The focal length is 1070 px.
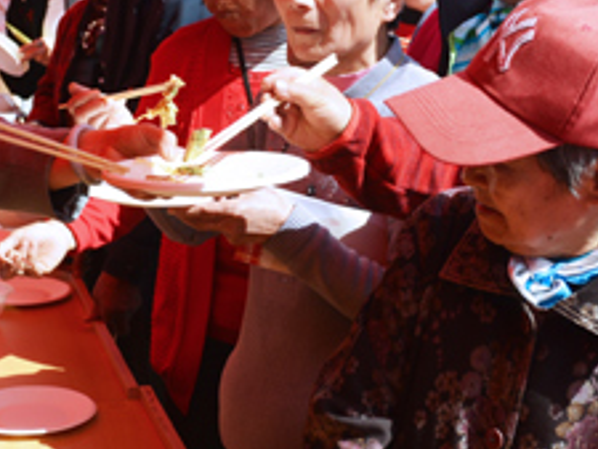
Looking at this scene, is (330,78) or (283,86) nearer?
(283,86)

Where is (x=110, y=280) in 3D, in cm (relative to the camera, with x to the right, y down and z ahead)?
(-50, 15, 279)

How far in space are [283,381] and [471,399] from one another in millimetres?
633

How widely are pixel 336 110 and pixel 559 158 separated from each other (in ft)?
1.60

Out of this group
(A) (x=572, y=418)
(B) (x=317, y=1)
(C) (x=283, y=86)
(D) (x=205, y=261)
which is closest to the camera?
(A) (x=572, y=418)

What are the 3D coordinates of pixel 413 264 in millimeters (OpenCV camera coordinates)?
(156, 54, 1475)

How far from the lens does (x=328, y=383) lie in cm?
148

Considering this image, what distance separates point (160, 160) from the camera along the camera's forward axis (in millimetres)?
1674

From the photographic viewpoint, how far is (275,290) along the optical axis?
1985mm

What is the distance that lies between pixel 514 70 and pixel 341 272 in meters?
0.54

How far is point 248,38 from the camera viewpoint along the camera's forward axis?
237 cm

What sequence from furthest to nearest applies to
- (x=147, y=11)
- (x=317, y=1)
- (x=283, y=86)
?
(x=147, y=11), (x=317, y=1), (x=283, y=86)

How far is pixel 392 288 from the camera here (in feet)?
4.86

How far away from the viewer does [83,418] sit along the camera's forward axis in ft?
6.95

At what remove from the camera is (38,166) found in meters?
1.92

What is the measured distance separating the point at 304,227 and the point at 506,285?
49 cm

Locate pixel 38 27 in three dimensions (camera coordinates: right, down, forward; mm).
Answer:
(-1218, -920, 4893)

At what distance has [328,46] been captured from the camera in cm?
202

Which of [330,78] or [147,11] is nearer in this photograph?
[330,78]

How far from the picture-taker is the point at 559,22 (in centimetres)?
133

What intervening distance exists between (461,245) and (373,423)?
261 mm

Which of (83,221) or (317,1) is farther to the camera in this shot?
(83,221)

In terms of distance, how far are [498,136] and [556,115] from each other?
0.07 meters
